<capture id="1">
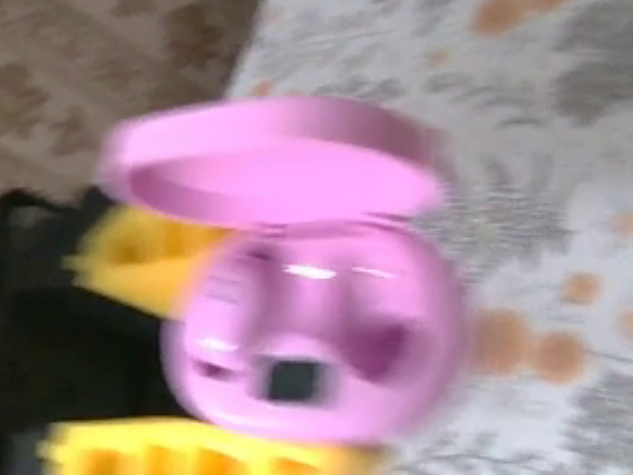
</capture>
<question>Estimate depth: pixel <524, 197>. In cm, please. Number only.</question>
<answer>54.5</answer>
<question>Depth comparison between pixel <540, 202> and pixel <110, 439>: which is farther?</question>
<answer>pixel <540, 202></answer>
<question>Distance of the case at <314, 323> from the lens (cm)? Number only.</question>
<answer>15.4</answer>
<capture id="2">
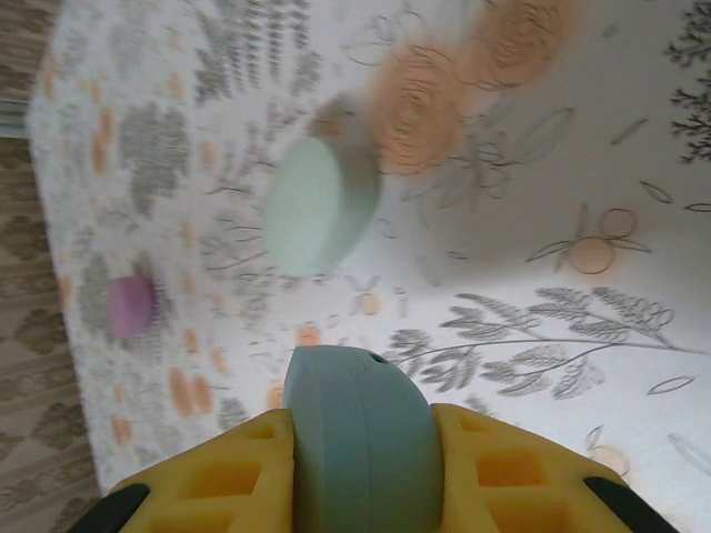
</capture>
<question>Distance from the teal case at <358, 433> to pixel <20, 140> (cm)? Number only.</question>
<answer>81.4</answer>
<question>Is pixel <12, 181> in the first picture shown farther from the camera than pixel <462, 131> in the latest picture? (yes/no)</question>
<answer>Yes</answer>
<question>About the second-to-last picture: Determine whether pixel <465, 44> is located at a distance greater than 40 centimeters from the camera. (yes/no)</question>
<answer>Yes</answer>
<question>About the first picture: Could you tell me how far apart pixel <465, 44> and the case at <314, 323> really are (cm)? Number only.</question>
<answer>50.9</answer>
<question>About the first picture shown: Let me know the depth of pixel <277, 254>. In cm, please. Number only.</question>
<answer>16.3</answer>
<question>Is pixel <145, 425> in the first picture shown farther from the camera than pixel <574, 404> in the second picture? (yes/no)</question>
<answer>Yes</answer>
